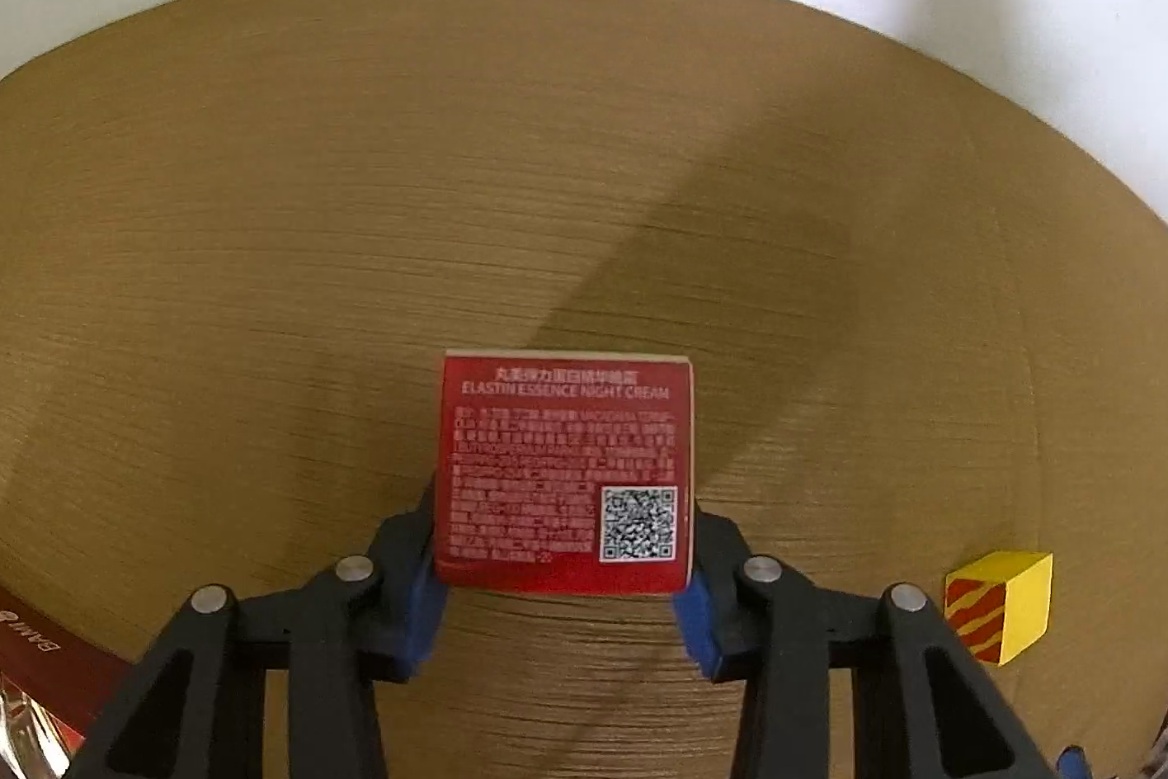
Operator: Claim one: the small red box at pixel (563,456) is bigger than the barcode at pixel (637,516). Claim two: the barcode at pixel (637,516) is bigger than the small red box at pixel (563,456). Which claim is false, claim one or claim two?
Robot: claim two
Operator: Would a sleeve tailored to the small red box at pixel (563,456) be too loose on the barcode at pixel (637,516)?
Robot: yes
